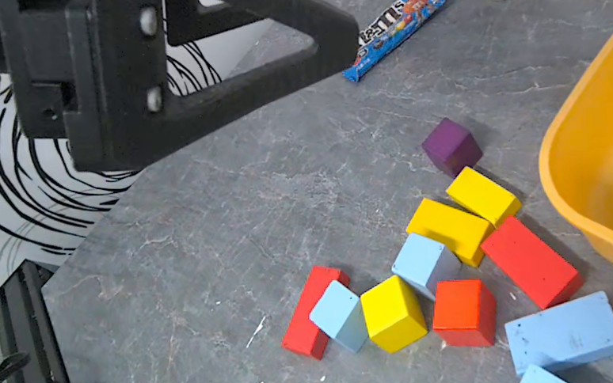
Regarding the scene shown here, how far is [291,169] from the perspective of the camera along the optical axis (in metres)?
0.527

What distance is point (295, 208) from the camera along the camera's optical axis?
49.4 cm

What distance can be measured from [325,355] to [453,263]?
113 mm

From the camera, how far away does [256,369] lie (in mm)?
426

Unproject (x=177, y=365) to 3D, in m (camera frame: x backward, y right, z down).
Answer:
(-0.482, -0.102, 0.134)

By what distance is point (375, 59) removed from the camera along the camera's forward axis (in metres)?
0.528

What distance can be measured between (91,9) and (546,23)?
39.2 cm

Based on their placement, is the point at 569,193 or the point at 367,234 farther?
the point at 367,234

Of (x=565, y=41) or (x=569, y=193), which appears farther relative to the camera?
(x=565, y=41)

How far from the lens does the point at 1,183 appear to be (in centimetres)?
70.1

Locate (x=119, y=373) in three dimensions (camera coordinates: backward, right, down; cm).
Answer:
(-52.2, -16.0, 15.0)

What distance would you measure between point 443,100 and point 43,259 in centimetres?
56.4

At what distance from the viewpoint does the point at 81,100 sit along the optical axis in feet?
0.502

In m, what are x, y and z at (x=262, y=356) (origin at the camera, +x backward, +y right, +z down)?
(-0.429, -0.029, 0.116)

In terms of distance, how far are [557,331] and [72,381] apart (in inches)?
18.06

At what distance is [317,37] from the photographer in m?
0.166

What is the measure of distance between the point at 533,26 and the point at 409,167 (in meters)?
0.160

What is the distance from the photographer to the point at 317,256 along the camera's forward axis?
0.446 meters

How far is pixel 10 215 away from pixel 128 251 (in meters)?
0.193

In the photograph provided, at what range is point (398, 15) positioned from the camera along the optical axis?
1.746 ft
